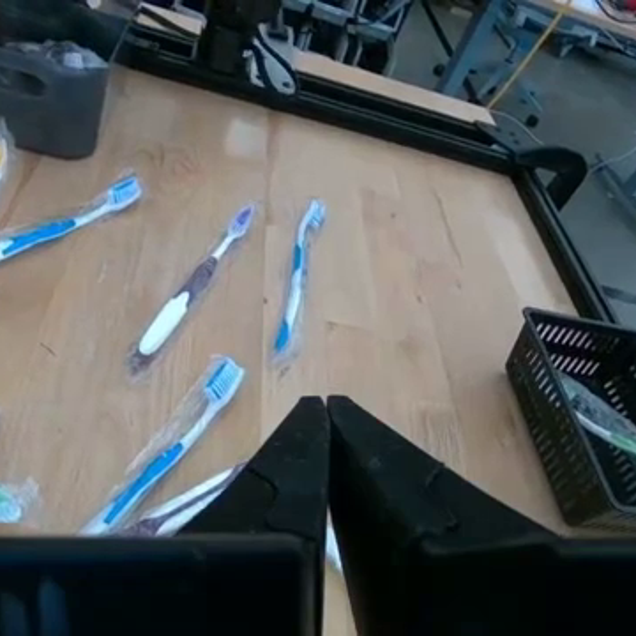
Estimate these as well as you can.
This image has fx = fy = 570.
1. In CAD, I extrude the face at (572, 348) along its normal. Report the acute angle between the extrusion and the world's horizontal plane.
13 degrees
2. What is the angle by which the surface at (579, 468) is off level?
78 degrees
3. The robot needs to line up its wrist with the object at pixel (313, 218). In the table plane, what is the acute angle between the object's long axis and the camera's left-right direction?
81 degrees
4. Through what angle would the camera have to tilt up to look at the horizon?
42 degrees
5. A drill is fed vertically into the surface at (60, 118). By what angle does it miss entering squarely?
86 degrees
